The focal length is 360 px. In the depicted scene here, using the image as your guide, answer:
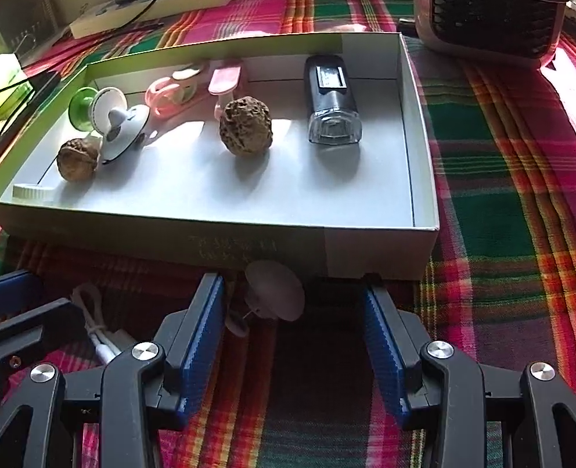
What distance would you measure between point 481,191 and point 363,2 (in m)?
0.27

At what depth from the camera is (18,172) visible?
18.3 cm

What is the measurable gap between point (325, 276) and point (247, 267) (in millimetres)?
32

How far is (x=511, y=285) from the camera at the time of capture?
0.13 meters

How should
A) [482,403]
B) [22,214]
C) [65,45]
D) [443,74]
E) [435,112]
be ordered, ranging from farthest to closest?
[65,45] > [443,74] > [435,112] > [22,214] > [482,403]

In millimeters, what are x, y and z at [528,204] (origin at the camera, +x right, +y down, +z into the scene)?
(117, -11, 146)

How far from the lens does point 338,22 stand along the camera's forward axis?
0.902 feet

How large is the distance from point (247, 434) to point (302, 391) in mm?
25

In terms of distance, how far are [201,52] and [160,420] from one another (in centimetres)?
22.2

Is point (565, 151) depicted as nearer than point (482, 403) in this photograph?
No

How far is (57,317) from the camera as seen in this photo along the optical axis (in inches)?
4.53

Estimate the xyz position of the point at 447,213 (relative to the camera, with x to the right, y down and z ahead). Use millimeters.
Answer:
(72, -8, 151)

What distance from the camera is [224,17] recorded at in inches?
12.83

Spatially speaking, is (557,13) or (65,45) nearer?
(557,13)

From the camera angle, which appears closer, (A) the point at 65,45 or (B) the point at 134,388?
(B) the point at 134,388

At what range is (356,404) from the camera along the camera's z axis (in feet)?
0.37

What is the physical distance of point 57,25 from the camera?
0.47 m

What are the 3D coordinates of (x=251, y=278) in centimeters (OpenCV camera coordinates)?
(-1.3, 1.6, 12.7)

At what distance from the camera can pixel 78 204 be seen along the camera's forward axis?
185mm

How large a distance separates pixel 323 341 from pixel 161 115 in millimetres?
173

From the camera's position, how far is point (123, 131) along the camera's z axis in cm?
18.6

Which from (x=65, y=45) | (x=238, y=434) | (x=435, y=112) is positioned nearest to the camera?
(x=238, y=434)

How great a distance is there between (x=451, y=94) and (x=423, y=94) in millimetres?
20
